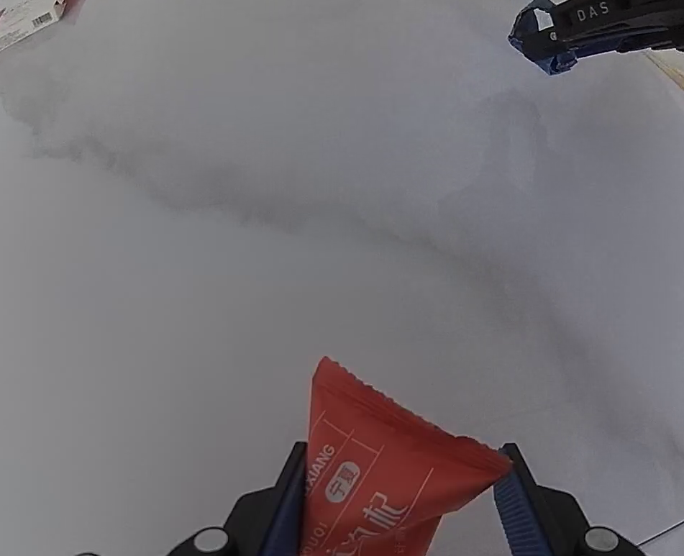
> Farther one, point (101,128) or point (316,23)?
Point (316,23)
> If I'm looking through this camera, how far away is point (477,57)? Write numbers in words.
Eleven inches
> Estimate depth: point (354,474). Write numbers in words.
Four inches
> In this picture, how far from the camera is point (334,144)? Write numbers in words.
Ten inches
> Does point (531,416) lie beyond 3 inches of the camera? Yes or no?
Yes
